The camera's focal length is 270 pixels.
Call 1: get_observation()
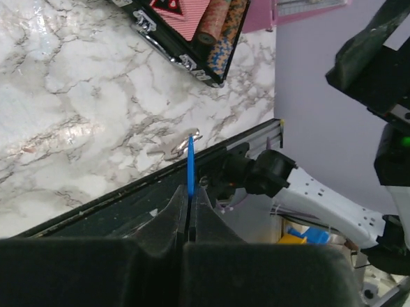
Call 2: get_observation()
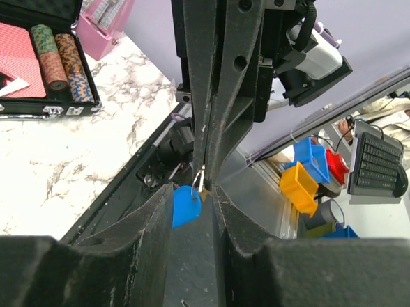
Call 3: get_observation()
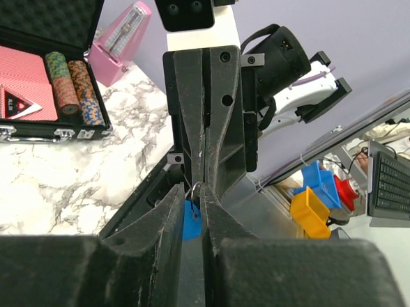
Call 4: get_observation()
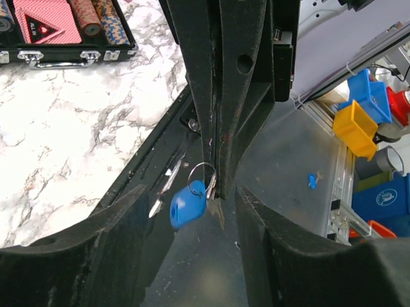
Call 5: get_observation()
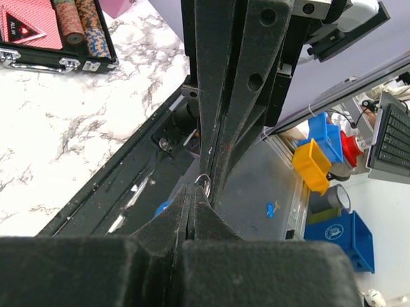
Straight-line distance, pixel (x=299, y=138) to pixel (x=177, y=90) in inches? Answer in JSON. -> {"result_in": 21.2}
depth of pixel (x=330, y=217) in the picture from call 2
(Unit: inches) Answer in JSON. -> {"result_in": 103.4}
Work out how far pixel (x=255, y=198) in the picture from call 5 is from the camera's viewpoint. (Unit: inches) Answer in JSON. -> {"result_in": 30.8}
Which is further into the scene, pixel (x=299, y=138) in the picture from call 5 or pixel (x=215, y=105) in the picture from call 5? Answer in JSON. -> {"result": "pixel (x=299, y=138) in the picture from call 5"}
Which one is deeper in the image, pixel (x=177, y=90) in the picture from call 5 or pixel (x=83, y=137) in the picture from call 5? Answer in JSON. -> {"result": "pixel (x=177, y=90) in the picture from call 5"}
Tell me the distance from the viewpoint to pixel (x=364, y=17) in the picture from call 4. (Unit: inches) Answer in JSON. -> {"result_in": 26.3}
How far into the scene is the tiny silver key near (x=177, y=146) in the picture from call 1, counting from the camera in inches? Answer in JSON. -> {"result_in": 19.3}
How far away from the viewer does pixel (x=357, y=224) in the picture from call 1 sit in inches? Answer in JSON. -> {"result_in": 19.1}
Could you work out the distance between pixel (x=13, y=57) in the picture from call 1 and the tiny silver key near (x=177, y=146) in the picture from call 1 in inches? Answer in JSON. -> {"result_in": 10.8}
